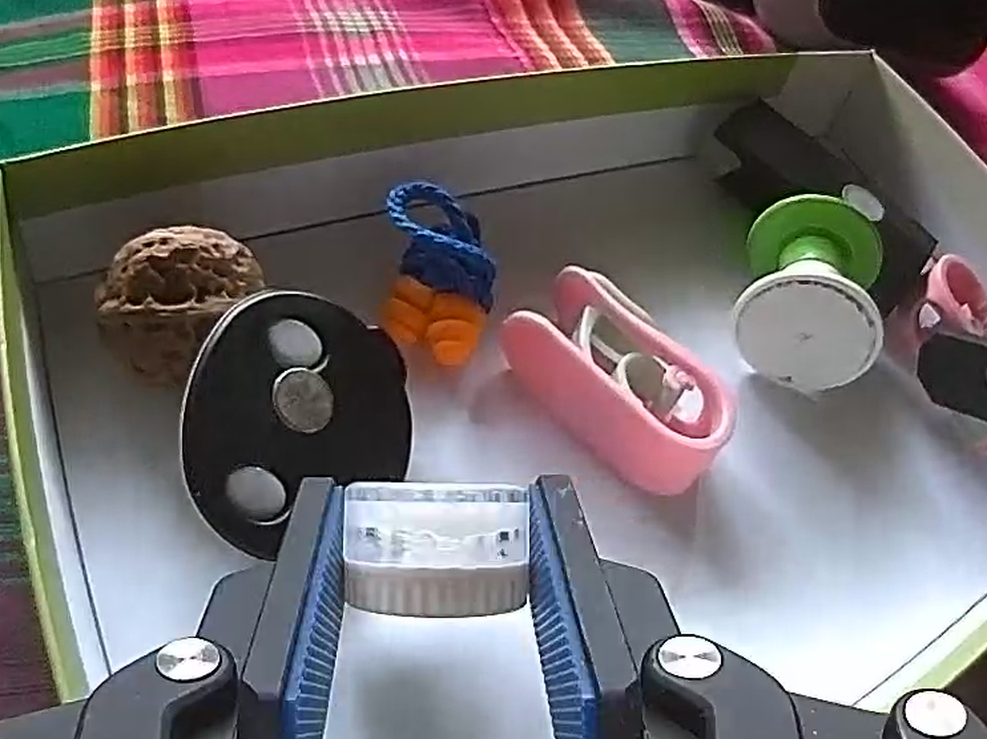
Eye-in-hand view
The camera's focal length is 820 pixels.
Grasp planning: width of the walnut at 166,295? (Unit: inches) Something like 1.2 inches.
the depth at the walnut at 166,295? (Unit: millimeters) 138 millimeters, roughly.
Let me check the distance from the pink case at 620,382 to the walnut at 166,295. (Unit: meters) About 0.084 meters.
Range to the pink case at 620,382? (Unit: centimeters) That's 15.1 centimeters.
